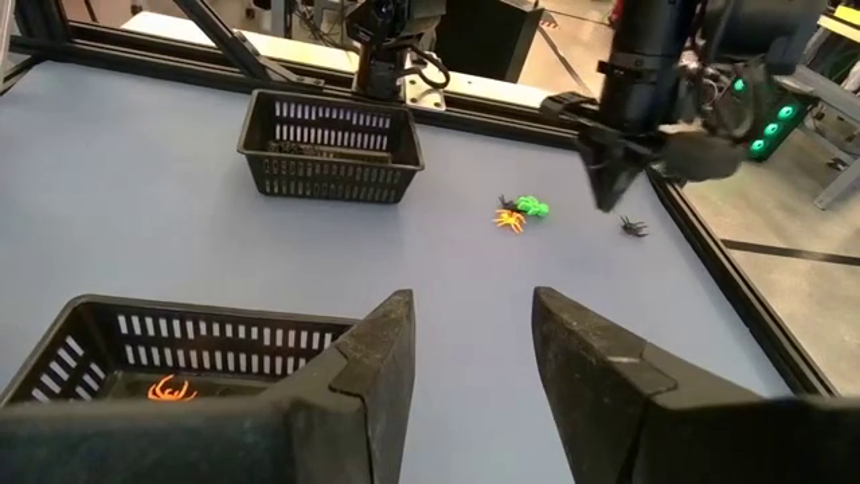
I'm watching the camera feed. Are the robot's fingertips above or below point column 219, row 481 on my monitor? above
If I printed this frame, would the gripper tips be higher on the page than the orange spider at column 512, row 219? no
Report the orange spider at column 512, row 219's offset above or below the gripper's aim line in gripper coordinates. 81 mm down
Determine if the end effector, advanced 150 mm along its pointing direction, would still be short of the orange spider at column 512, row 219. yes
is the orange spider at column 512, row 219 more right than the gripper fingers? yes
